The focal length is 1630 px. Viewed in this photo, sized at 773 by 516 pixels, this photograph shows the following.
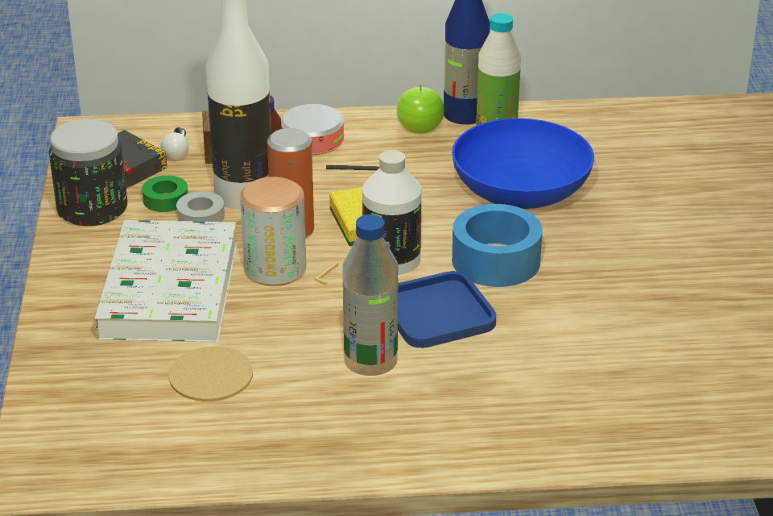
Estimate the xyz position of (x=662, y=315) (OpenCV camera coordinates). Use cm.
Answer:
(31.7, 6.6, 187.0)

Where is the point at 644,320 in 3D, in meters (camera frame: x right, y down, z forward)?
(0.296, 0.071, 1.863)

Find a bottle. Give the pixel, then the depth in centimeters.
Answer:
[498,72], 212.4 centimeters

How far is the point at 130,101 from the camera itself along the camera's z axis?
259.1 cm

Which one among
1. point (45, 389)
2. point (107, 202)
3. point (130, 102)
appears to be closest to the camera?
point (45, 389)

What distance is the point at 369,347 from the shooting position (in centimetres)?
175.7

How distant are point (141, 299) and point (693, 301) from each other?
63.8 cm

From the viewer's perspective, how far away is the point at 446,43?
2.184m

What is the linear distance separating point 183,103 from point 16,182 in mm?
963

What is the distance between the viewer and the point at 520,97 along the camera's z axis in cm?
263.6

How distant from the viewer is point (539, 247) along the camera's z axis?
192.5 centimetres

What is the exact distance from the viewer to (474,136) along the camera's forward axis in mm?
2120

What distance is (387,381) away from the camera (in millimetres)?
1771

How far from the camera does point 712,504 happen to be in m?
2.635

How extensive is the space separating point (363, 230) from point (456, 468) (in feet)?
0.859

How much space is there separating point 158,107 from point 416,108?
1.941 ft

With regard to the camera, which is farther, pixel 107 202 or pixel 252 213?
pixel 107 202
